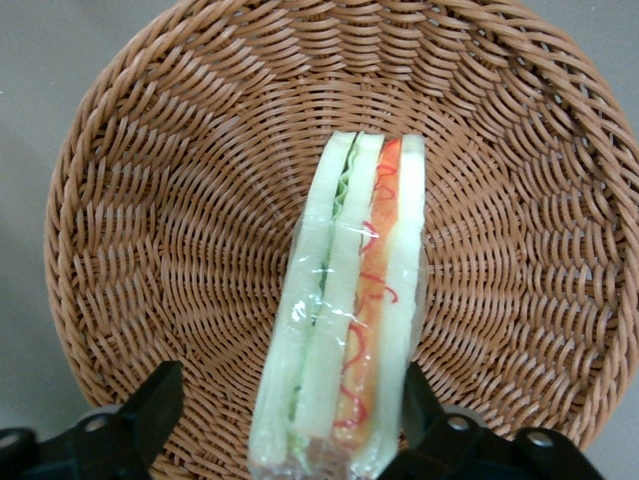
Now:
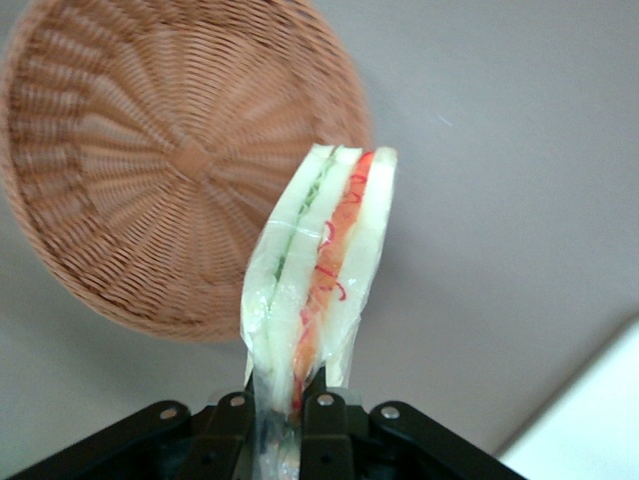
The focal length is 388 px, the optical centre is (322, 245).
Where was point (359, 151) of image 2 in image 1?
moved
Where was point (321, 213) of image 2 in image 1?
moved
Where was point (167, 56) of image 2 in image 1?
[338, 120]
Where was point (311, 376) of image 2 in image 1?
on the gripper
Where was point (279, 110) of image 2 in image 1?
[479, 238]
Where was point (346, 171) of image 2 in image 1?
moved
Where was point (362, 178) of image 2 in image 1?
moved
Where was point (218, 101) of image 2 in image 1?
hidden
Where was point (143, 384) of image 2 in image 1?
out of view
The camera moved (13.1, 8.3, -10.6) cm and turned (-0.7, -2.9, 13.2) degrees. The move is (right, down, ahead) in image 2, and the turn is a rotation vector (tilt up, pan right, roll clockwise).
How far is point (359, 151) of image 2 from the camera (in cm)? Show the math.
Match in image 1: it moved, so can't triangulate
Depth ≈ 18.7 cm
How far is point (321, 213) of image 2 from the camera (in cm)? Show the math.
Match in image 1: it moved, so can't triangulate
Depth ≈ 15.9 cm
